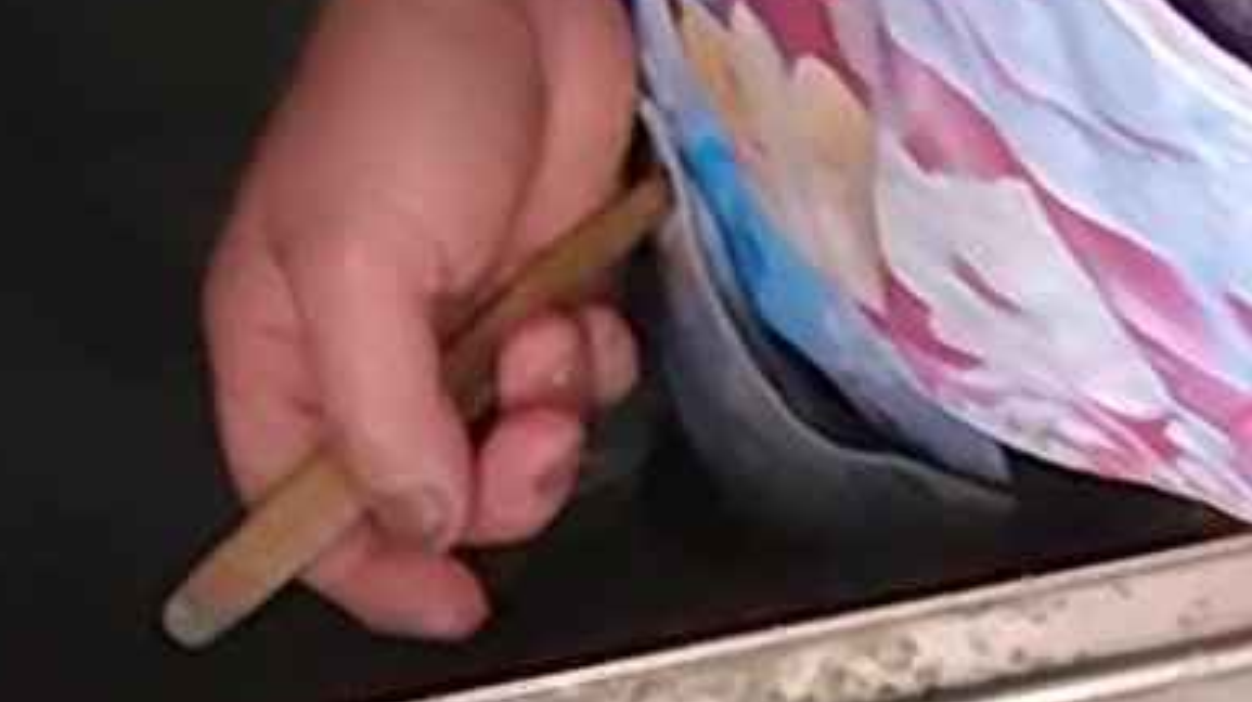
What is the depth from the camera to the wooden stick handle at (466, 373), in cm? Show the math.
Edges: (169, 637), (667, 184)
True size across the view: about 13.4 cm
Size in the image = sqrt((667 - 169)^2 + (637 - 184)^2) = 673 px
Focal length: about 2260 px
Distance = focal length * true size / size in the image = 2260 * 13.4 / 673 = 45.0 cm
